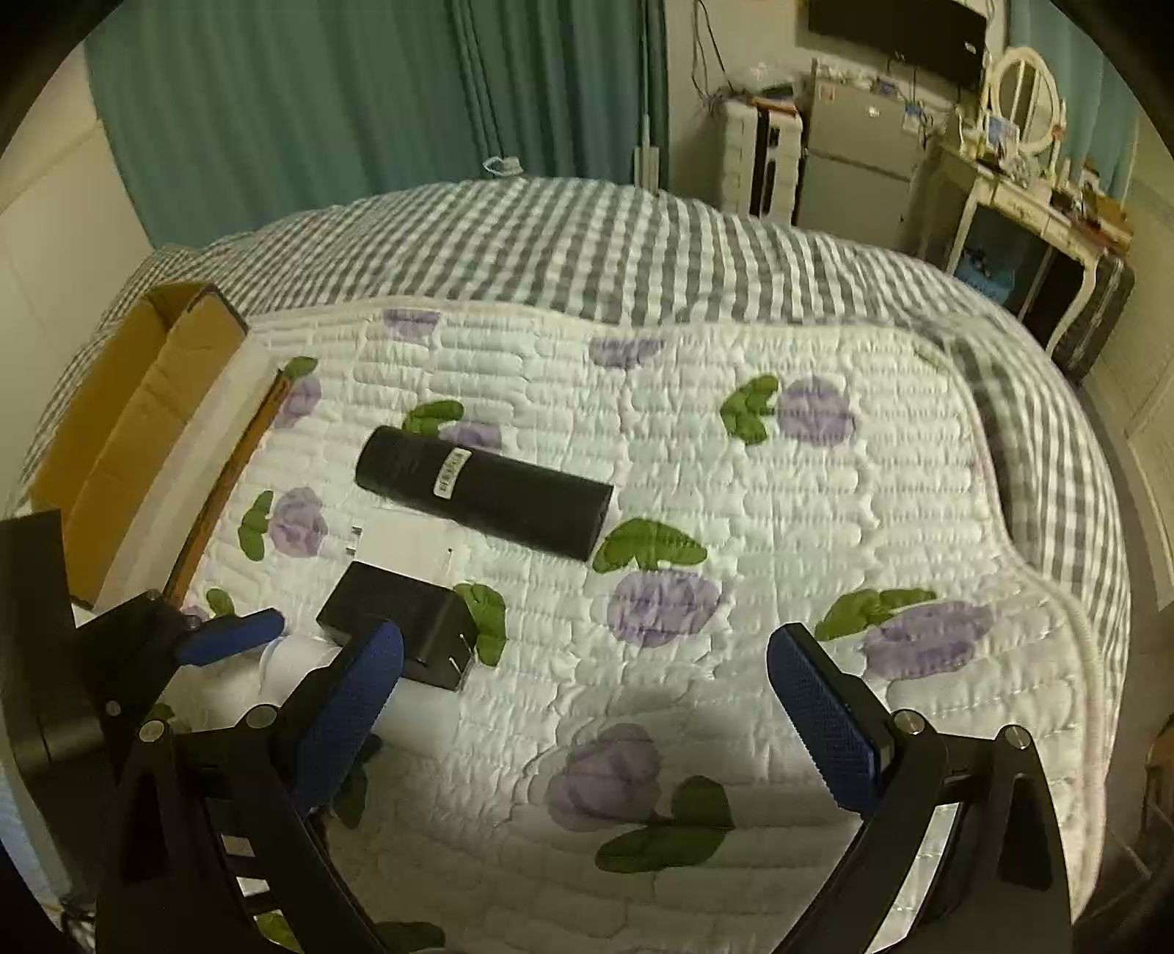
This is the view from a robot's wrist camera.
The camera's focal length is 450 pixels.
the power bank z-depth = 9 inches
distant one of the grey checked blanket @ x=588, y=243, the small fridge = the small fridge
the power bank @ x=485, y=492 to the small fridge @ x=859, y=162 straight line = 66 inches
